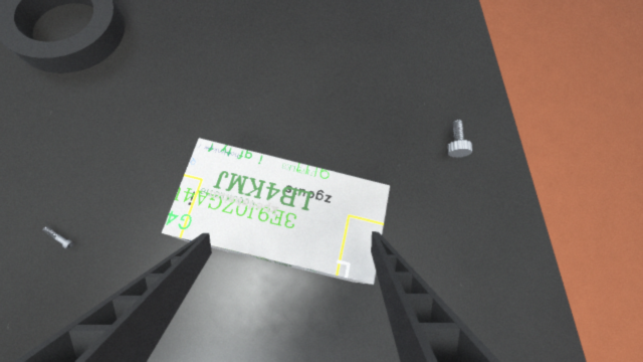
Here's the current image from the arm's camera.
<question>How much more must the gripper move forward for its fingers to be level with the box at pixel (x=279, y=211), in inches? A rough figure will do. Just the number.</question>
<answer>3</answer>
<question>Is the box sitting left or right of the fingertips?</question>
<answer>left</answer>
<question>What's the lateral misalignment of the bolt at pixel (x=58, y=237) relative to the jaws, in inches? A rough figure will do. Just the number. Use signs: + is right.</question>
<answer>-9</answer>
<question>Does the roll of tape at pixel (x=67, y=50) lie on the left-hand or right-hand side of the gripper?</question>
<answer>left</answer>
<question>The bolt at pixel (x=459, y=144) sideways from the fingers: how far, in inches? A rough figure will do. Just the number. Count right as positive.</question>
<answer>6</answer>
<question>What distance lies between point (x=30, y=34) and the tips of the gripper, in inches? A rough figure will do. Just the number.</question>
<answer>16</answer>
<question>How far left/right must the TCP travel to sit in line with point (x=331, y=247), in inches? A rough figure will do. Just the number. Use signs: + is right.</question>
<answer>1</answer>
